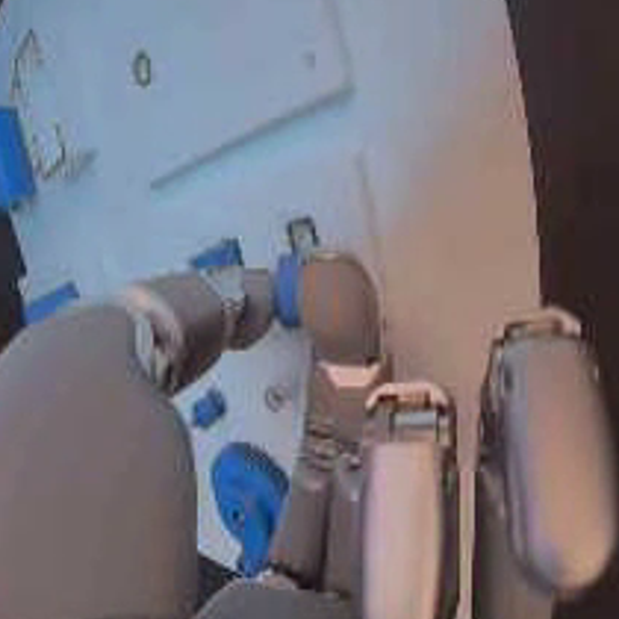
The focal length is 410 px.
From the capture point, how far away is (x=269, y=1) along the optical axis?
0.121m

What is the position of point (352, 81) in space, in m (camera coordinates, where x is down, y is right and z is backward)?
(-0.059, 0.015, -0.121)

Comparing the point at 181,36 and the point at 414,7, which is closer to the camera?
the point at 414,7

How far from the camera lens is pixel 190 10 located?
13.6 cm

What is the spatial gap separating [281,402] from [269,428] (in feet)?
0.117

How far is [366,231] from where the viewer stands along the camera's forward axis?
13.5 cm

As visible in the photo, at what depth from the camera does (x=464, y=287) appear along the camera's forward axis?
0.411 feet

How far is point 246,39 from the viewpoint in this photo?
0.129 m

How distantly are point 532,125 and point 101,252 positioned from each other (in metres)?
0.227

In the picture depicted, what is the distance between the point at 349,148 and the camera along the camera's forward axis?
0.426 feet

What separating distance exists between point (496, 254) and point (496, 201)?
1.3 cm

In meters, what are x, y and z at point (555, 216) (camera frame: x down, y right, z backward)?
(-0.023, 0.072, -0.105)

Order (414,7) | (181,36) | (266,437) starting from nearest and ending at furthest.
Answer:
(414,7) → (181,36) → (266,437)

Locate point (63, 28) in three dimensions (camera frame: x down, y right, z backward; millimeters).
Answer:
(-133, -134, -178)

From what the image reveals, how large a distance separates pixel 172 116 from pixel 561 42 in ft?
0.470

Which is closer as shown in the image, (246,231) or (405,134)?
(405,134)

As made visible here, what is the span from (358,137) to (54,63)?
0.575 feet

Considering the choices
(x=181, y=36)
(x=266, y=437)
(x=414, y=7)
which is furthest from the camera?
(x=266, y=437)

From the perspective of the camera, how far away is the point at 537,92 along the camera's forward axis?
9.7cm

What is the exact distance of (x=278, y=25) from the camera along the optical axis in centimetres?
12.2

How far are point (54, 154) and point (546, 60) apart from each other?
0.231 m

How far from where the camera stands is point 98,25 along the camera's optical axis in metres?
0.163

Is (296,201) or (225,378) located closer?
(296,201)
